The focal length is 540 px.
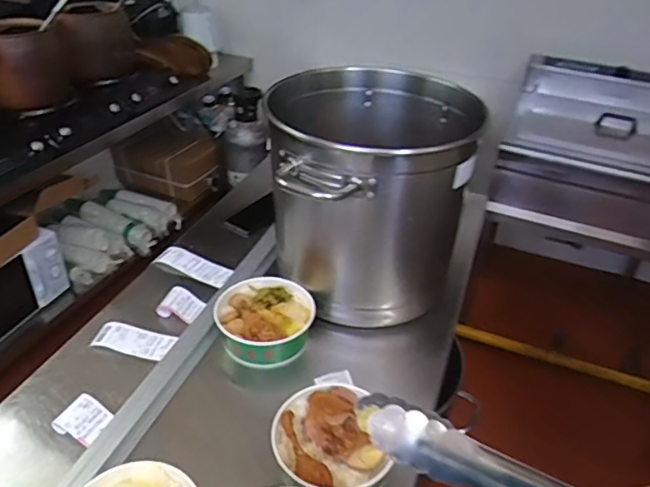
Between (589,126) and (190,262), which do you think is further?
(589,126)

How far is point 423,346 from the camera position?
953mm

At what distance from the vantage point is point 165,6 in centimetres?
218.8

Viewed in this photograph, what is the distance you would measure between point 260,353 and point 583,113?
1.572 m

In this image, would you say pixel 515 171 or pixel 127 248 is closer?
pixel 515 171

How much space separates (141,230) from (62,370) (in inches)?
53.71

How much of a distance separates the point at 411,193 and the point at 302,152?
185 millimetres

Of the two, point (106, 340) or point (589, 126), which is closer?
point (106, 340)

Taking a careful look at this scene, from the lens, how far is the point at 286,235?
0.934 meters

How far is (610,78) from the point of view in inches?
65.53

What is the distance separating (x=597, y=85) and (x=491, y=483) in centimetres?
176.2

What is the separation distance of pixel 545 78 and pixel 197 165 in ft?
4.920

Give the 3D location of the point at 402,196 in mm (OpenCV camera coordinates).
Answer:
(124, -74, 851)

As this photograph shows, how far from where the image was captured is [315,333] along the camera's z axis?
3.138ft

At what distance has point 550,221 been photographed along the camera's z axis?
68.27 inches

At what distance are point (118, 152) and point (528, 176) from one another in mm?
1746

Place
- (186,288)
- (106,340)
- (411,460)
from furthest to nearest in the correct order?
(186,288) → (106,340) → (411,460)

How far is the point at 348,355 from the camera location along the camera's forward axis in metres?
0.964

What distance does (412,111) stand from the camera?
0.998 metres

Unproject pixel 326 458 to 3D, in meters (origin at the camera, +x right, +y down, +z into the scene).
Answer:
(0.002, 0.273, 0.680)

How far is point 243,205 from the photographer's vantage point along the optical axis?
113.8 centimetres

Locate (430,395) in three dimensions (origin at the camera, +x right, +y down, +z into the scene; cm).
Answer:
(19.1, 27.5, 96.9)

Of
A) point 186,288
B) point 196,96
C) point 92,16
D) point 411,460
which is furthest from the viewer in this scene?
point 196,96
